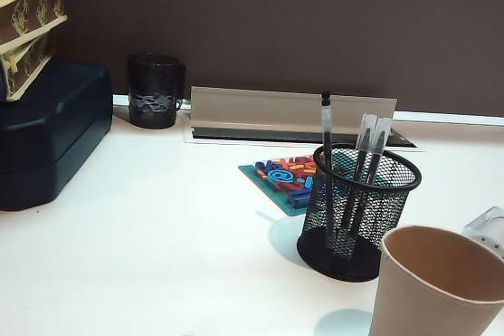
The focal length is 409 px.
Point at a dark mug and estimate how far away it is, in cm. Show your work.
Position in the image: (154, 92)
Edges: (156, 54), (156, 128)
Size in the image = 128 − 54 = 74 px
Physical size ≈ 11.6 cm
Depth = focal length × physical size ÷ size in the image = 409 × 11.6 ÷ 74 = 64.1 cm
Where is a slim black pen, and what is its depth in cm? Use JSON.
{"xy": [327, 126], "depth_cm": 36.4}
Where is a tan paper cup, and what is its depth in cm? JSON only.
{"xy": [438, 309], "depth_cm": 22.7}
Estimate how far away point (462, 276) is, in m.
0.28
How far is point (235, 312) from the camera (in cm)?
32.0
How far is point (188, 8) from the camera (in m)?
0.64
